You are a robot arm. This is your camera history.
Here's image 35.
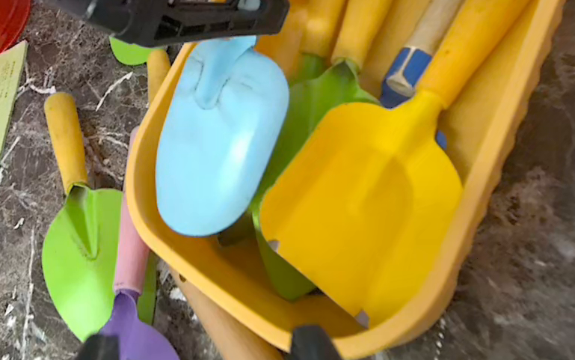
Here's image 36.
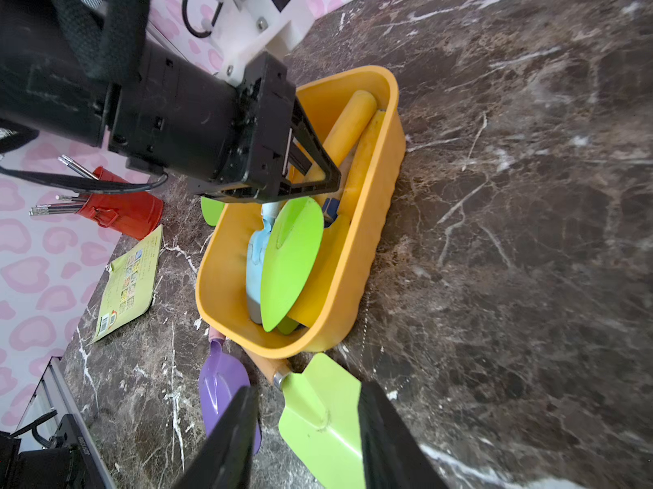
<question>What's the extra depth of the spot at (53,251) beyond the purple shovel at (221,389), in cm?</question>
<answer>29.0</answer>
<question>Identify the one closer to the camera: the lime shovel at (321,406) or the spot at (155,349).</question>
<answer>lime shovel at (321,406)</answer>
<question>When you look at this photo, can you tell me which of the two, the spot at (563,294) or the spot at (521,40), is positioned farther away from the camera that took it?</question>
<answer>spot at (521,40)</answer>
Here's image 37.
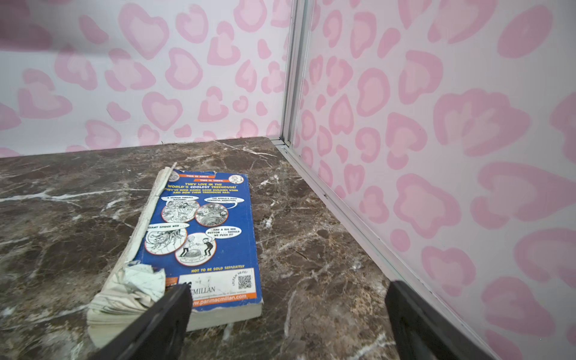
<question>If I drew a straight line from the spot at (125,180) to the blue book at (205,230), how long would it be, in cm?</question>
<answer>19.9</answer>
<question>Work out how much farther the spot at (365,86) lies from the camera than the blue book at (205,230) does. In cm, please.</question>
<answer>12.8</answer>
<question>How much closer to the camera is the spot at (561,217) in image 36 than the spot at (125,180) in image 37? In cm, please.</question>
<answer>12.9</answer>
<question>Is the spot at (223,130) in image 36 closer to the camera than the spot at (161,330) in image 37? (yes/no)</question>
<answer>no</answer>
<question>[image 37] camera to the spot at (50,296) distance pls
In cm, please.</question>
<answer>18.4</answer>
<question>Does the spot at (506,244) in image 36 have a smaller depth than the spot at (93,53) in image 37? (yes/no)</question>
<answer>yes</answer>
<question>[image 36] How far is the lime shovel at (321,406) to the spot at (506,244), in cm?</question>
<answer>17.4</answer>
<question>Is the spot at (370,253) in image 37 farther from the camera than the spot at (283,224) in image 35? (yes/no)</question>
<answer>yes</answer>
